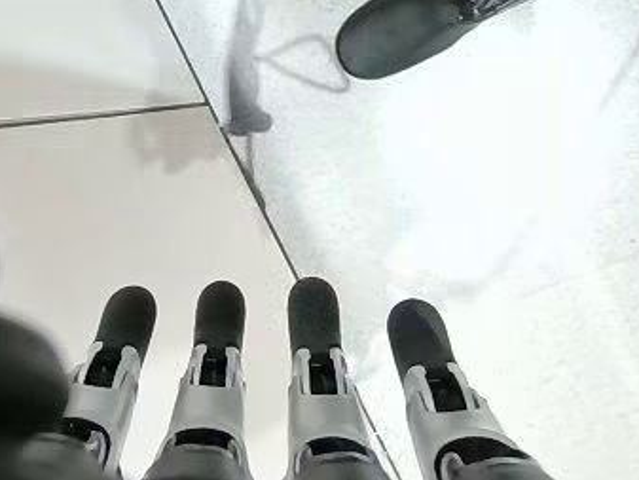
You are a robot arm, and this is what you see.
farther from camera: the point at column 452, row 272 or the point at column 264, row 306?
I think the point at column 452, row 272.

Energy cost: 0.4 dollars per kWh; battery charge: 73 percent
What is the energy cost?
The energy cost is 0.4 dollars per kWh.

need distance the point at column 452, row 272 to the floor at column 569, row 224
My estimate is 10.7 centimeters.

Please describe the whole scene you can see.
I see my robotic fingers reaching in from the bottom of the view over a pale, shiny surface with thin dark seams. A dark rounded object comes in from the top edge, and there are soft grey shadows or reflections nearby. Bright glare covers much of the right side.

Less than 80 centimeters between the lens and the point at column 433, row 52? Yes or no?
yes

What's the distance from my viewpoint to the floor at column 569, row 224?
That's 56.6 centimeters.

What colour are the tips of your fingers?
My fingertips are black.

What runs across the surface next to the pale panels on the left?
Thin dark seam lines run along the edges of the pale panels.

